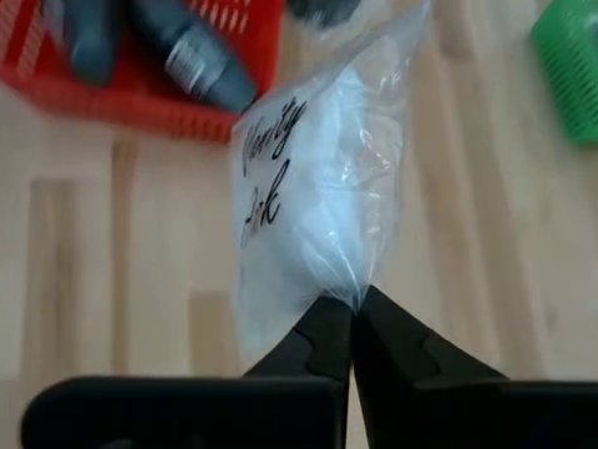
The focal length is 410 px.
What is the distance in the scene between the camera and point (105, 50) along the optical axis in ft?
0.64

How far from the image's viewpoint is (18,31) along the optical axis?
232 mm

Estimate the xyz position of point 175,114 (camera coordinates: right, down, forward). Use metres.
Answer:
(-0.066, -0.059, 0.217)

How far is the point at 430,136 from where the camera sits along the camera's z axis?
1.080ft

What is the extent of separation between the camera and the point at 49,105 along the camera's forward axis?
0.777 ft

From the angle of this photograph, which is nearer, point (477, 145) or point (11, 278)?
point (11, 278)

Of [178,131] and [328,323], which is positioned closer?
[328,323]

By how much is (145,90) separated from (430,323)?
0.25m

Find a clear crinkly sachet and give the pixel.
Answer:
[314,205]

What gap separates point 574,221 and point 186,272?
332 millimetres

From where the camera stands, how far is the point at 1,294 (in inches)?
8.83

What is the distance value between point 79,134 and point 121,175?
0.04 m

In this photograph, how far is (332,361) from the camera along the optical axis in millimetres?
63

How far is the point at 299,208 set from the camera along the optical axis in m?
0.10

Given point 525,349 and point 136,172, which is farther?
point 525,349

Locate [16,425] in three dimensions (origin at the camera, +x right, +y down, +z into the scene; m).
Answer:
(-0.146, 0.104, 0.212)

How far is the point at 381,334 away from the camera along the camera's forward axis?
0.07 metres

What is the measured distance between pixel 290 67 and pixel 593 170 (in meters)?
0.30
